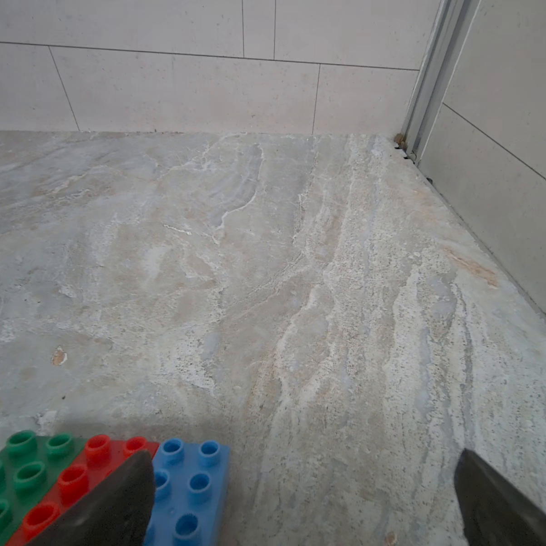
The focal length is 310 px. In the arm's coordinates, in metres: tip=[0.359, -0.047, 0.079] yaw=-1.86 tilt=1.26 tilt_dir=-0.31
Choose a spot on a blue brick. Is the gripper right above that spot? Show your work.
Blue brick: at (189, 465)
Going straight down, the gripper lands at: (289, 516)
Gap right in the image ~ -0.045 m
Gap up in the image ~ 0.011 m
Image right, in the arm's axes = (cos(yaw), sin(yaw)) = (cos(-1.86), sin(-1.86)) = (-0.285, -0.958)
Image up, in the arm's axes = (-sin(yaw), cos(yaw)) = (0.958, -0.285)
Move = gap right * image right + gap up * image up = -0.045 * (-0.285, -0.958) + 0.011 * (0.958, -0.285) = (0.023, 0.040) m
Goal = tip + move = (0.359, -0.047) + (0.023, 0.040) = (0.382, -0.007) m
Distance to move = sqrt(0.023**2 + 0.040**2) = 0.046 m
Lined up (within 0.02 m)? 0.046 >= 0.02, so no
